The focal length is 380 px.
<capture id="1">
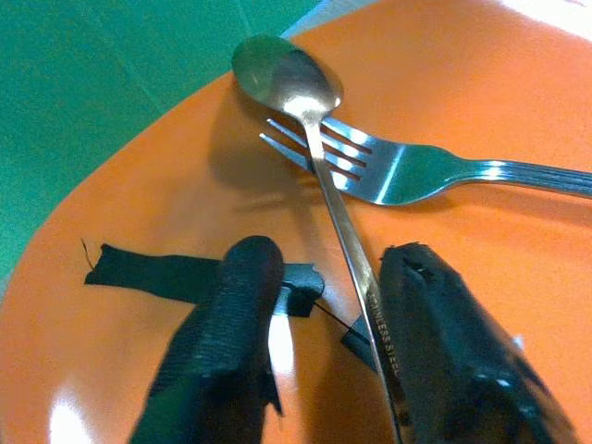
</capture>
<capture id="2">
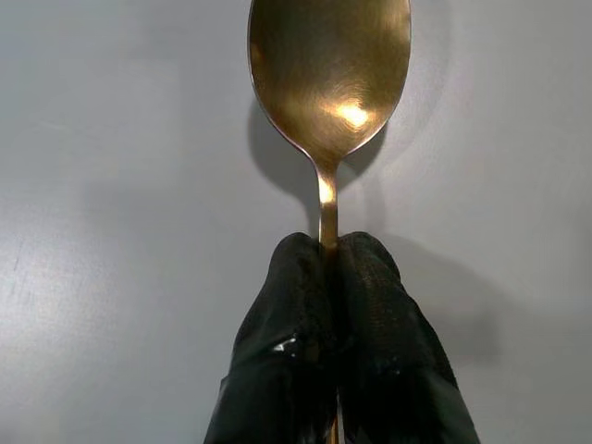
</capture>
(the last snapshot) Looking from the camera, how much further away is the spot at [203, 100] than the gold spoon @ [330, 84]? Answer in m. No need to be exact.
0.02 meters
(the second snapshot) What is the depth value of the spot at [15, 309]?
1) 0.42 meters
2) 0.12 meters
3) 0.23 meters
2
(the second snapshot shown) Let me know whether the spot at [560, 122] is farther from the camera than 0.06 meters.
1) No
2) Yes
2
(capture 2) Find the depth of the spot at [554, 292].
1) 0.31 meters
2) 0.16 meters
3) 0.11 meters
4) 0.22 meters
3
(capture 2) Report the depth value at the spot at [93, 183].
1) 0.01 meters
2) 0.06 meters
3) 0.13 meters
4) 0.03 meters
3
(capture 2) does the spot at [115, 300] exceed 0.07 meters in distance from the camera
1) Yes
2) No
1
